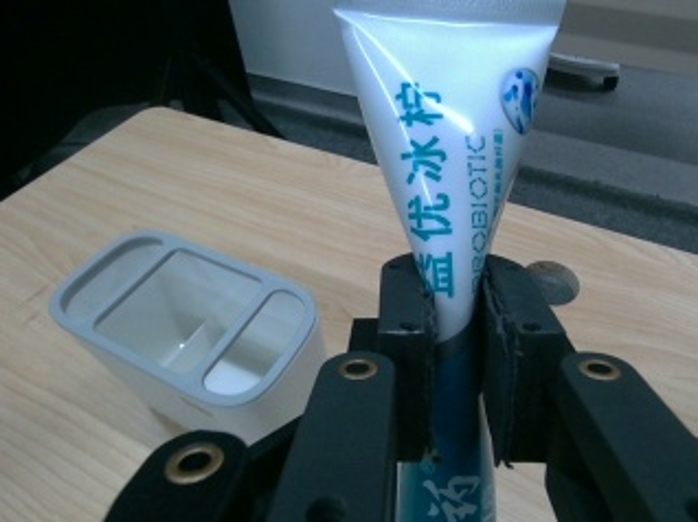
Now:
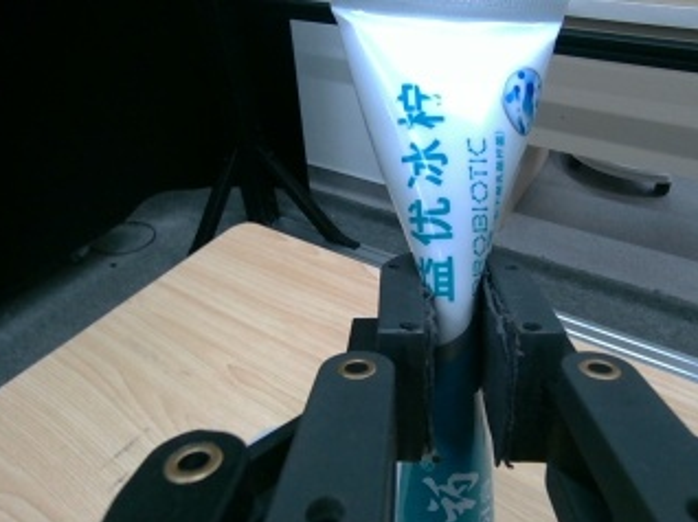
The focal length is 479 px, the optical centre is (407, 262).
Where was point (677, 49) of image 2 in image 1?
out of view
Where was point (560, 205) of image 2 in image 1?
hidden
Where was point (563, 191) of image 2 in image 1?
hidden
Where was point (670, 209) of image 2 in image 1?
[617, 103]
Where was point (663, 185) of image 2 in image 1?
[611, 79]
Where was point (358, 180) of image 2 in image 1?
[304, 88]
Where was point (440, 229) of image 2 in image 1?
moved
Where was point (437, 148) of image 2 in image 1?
moved
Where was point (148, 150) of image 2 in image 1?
[76, 62]
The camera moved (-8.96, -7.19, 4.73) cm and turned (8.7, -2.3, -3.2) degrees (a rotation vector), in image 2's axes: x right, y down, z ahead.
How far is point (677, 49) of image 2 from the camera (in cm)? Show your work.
In image 1: out of view, so can't triangulate
Depth by eye: about 80.3 cm
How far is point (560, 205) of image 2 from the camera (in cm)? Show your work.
In image 1: hidden, so can't triangulate
Depth by eye: about 166.2 cm
